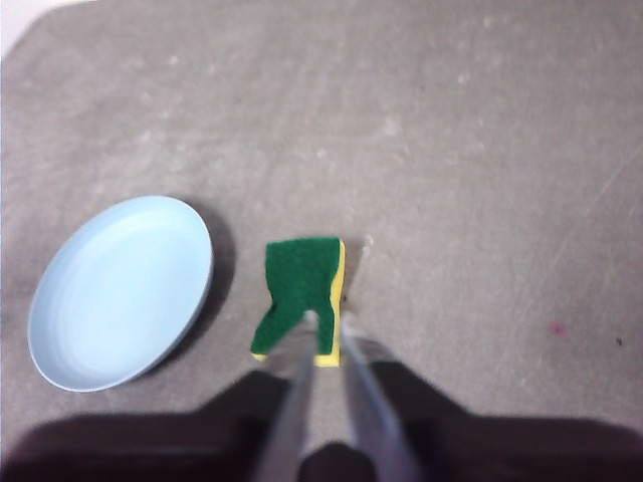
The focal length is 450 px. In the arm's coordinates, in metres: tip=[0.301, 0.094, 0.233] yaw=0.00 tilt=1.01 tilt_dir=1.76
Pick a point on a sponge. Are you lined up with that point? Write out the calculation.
Sponge: pixel (296, 282)
Going straight down, the gripper lands at: (417, 458)
Offset right in the picture ≈ -0.079 m
Offset up in the picture ≈ 0.125 m
Picture right, in the arm's axes = (cos(yaw), sin(yaw)) = (cos(0.00), sin(0.00)) = (1.000, 0.000)
Picture up, in the arm's axes = (-sin(yaw), cos(yaw)) = (0.000, 1.000)
Move = offset right × picture right + offset up × picture up = -0.079 × (1.000, 0.000) + 0.125 × (0.000, 1.000) = (-0.079, 0.125) m
Target = tip + move = (0.301, 0.094) + (-0.079, 0.125) = (0.222, 0.219) m
Distance to move = √((-0.079)² + 0.125²) = 0.148 m
Lined up (within 0.02 m)? 0.148 ≥ 0.02, so no
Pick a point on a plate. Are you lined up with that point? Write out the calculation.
Plate: pixel (119, 291)
Going straight down, the gripper lands at: (417, 458)
Offset right in the picture ≈ -0.282 m
Offset up in the picture ≈ 0.163 m
Picture right, in the arm's axes = (cos(yaw), sin(yaw)) = (cos(0.00), sin(0.00)) = (1.000, 0.000)
Picture up, in the arm's axes = (-sin(yaw), cos(yaw)) = (0.000, 1.000)
Move = offset right × picture right + offset up × picture up = -0.282 × (1.000, 0.000) + 0.163 × (0.000, 1.000) = (-0.282, 0.163) m
Target = tip + move = (0.301, 0.094) + (-0.282, 0.163) = (0.019, 0.257) m
Distance to move = √((-0.282)² + 0.163²) = 0.326 m
Lined up (within 0.02 m)? 0.326 ≥ 0.02, so no
